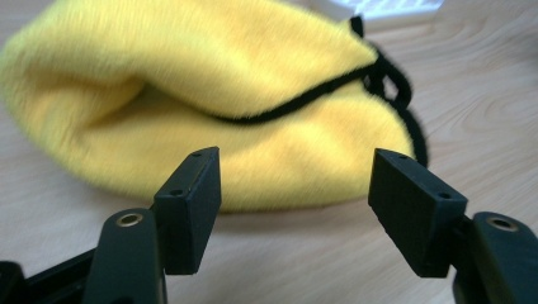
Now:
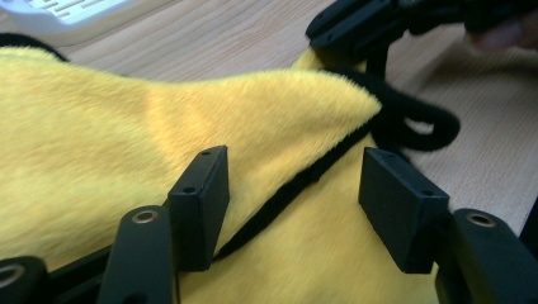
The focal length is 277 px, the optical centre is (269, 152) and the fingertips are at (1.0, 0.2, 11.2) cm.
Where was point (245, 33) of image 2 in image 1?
[470, 65]
